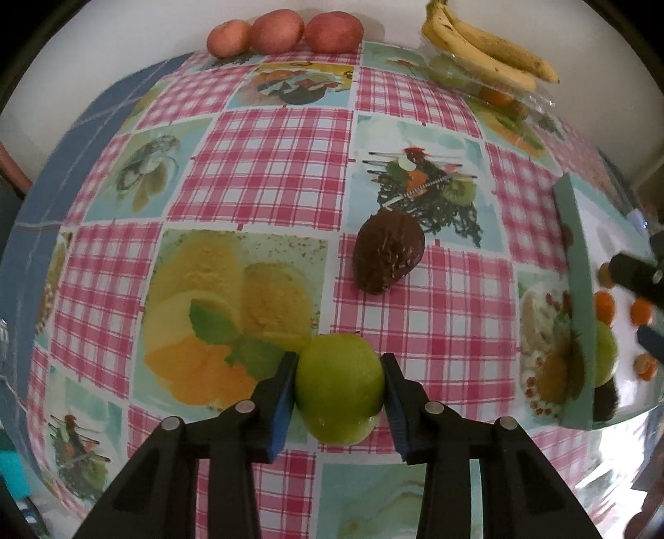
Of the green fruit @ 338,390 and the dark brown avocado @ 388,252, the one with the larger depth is the dark brown avocado.
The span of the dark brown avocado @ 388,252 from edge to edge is 4 cm.
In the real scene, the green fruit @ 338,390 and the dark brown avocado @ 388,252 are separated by 7 cm, point to point.
